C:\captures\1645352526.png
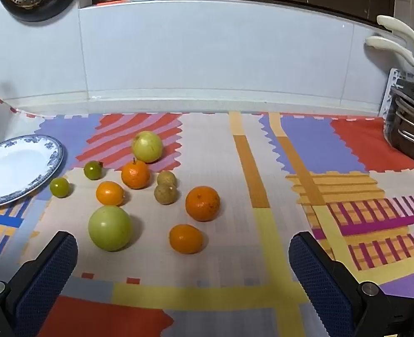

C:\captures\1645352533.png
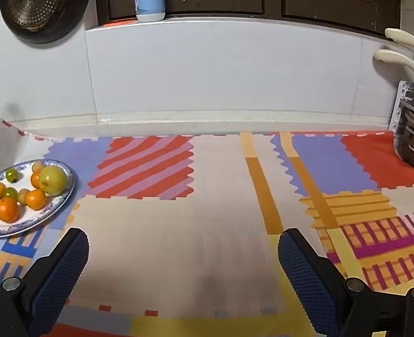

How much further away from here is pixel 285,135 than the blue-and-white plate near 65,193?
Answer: Around 170 mm.
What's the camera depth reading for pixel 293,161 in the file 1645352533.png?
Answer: Around 480 mm.
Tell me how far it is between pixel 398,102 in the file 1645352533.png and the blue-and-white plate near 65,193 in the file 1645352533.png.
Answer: Around 729 mm.
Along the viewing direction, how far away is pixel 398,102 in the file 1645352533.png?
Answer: Around 482 mm.
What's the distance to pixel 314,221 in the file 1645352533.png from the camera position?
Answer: Around 344 mm.
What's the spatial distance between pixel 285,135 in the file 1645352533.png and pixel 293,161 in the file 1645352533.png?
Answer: Around 81 mm.
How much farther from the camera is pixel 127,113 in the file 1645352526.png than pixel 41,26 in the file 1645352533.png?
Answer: 162 mm.
